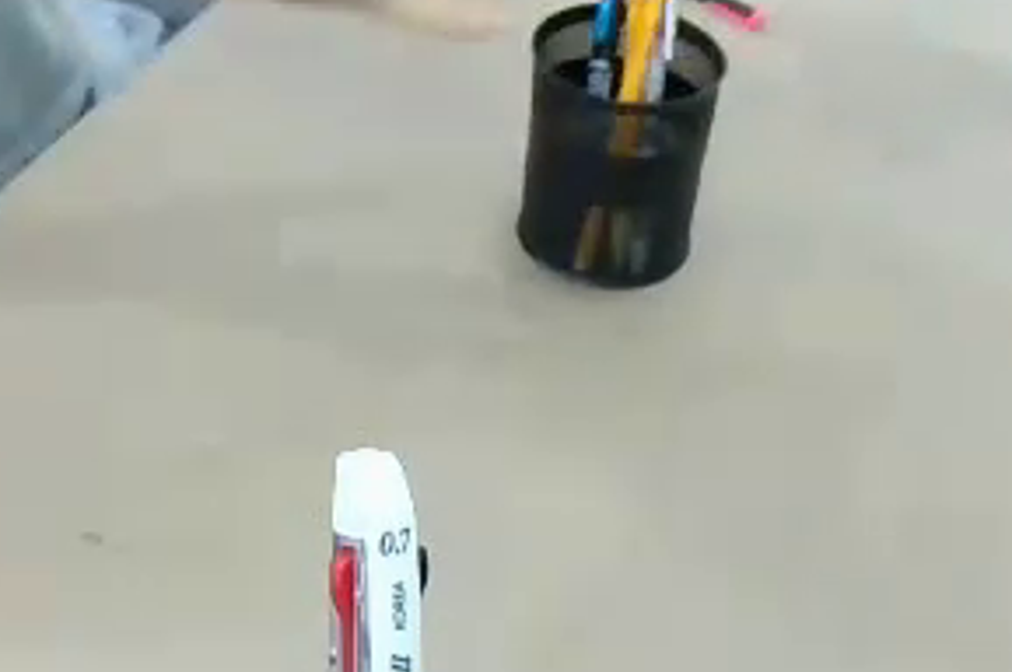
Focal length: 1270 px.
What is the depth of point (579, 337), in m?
0.520
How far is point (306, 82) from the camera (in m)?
0.639
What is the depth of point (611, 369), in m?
0.508
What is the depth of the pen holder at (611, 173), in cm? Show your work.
True span: about 7.5 cm
Edges: (530, 134), (703, 165)
Span in the image = sqrt((703 - 530)^2 + (165 - 134)^2) = 176 px
Distance = focal length * true span / span in the image = 1270 * 7.5 / 176 = 54.1 cm
